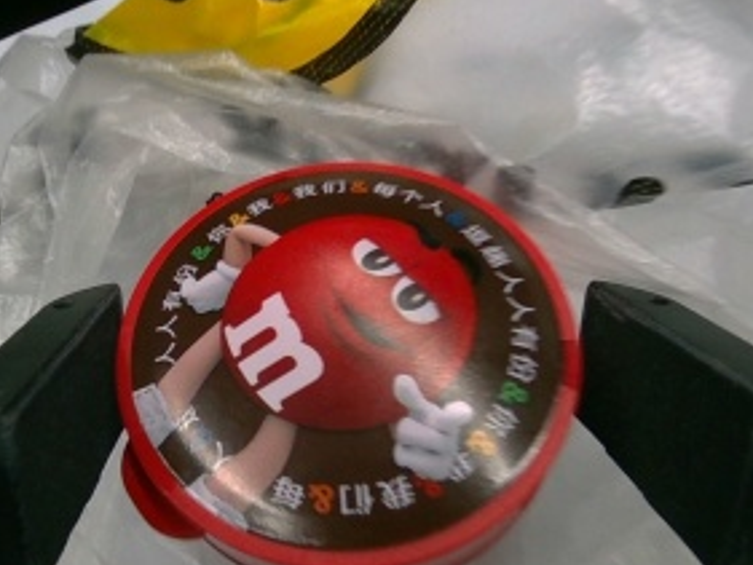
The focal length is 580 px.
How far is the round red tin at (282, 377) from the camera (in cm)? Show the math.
Physical span ≈ 5.7 cm
Opposite edges: (119, 377), (577, 377)
Apparent span = 577 - 119 = 458 px
Depth = focal length · physical span / apparent span = 580 · 5.7 / 458 = 7.2 cm
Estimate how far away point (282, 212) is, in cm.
8.5
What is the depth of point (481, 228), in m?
0.082
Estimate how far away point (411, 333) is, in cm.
7.9
